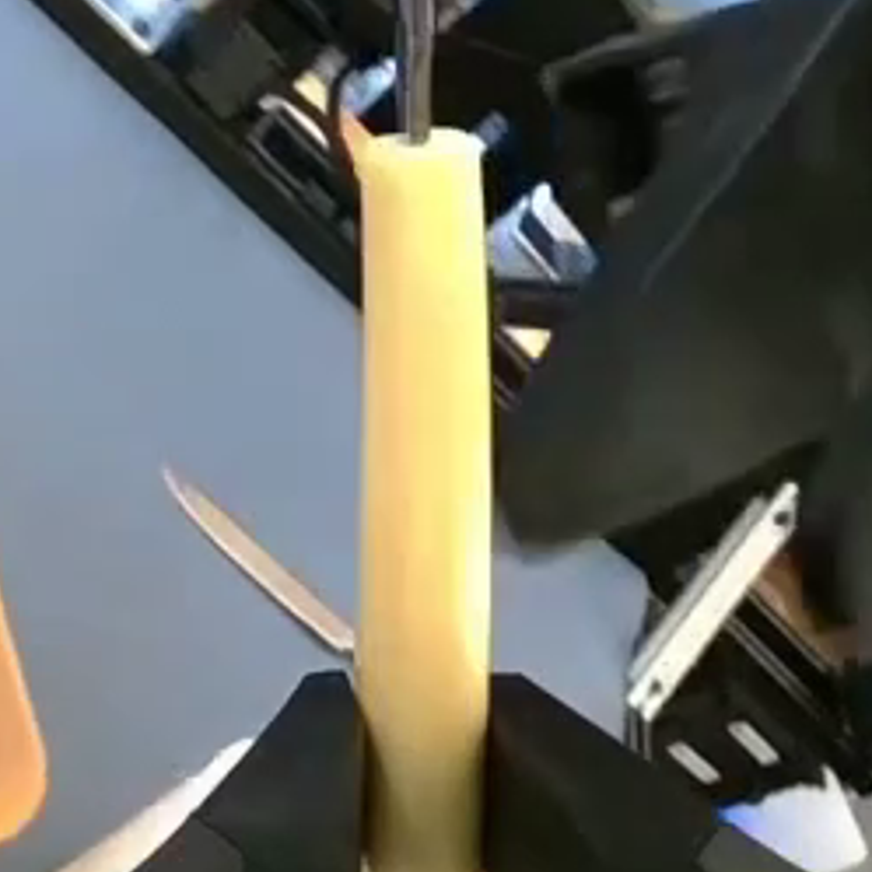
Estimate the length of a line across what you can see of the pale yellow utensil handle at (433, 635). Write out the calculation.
Actual size ≈ 1.1 cm
Edges: (358, 636), (488, 635)
Apparent size = √((488 − 358)² + (636 − 635)²) = 130 px
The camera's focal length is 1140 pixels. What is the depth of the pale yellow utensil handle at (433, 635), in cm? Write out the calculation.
Depth = focal length × actual size ÷ apparent size = 1140 × 1.1 ÷ 130 = 9.6 cm
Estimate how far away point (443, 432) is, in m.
0.098
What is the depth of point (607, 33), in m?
0.836
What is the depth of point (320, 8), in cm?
52.5
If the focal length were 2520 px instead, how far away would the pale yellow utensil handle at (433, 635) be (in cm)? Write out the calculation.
Depth = focal length × actual size ÷ apparent size = 2520 × 1.1 ÷ 130 = 21.3 cm
